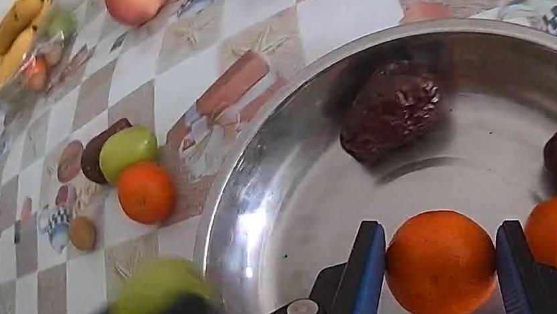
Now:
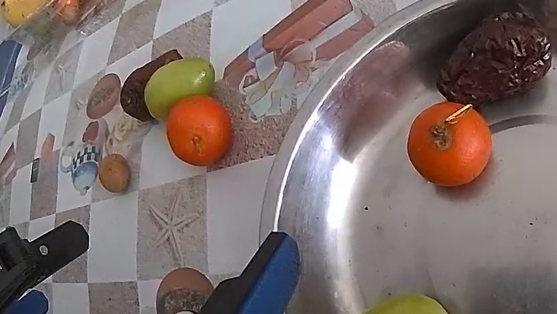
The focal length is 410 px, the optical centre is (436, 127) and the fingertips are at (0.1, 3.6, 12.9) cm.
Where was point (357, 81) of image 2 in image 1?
[266, 142]
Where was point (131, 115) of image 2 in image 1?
[92, 180]
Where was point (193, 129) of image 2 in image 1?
[138, 193]
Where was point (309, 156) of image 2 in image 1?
[229, 214]
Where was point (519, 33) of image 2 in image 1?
[404, 82]
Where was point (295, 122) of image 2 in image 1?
[214, 185]
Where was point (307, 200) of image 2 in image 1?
[231, 253]
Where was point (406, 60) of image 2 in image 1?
[311, 118]
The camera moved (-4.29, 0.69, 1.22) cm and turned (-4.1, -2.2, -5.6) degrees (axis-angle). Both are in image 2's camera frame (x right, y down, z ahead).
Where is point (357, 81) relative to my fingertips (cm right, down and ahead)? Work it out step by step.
Match in image 1: (266, 142)
Lens distortion: too large to triangulate
Depth by eye ≈ 19.0 cm
Right of the camera = (x - centre x) · depth / focal length = (357 - 436) · 19.0 / 410 = -3.7 cm
Down from the camera = (y - centre y) · depth / focal length = (81 - 127) · 19.0 / 410 = -2.1 cm
Offset = (right, down, depth) - fingertips = (-3.7, -2.1, 19.0) - (0.1, 3.6, 12.9) = (-3.8, -5.7, 6.1) cm
Between the fingers? no
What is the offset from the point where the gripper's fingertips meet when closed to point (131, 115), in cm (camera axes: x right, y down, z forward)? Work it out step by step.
Match in image 1: (92, 180)
Lens distortion: too large to triangulate
Depth by eye ≈ 22.2 cm
Right of the camera ≈ -20.7 cm
Down from the camera ≈ -0.9 cm
Offset = (right, down, depth) - fingertips = (-20.7, -0.9, 22.2) - (0.1, 3.6, 12.9) = (-20.8, -4.5, 9.3) cm
Between the fingers? no
